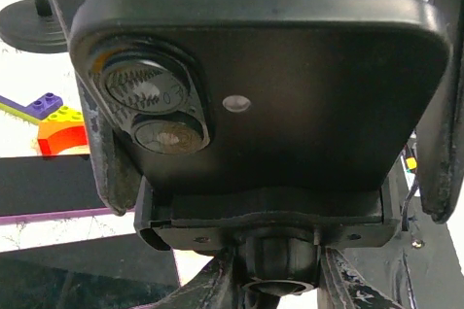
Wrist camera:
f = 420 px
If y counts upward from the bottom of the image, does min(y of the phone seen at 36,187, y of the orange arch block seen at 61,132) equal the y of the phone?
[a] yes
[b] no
a

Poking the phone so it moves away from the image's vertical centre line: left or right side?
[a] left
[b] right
b

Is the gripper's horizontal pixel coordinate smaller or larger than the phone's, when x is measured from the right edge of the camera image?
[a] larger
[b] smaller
b

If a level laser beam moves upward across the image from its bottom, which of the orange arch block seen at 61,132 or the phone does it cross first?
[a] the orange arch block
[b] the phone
b

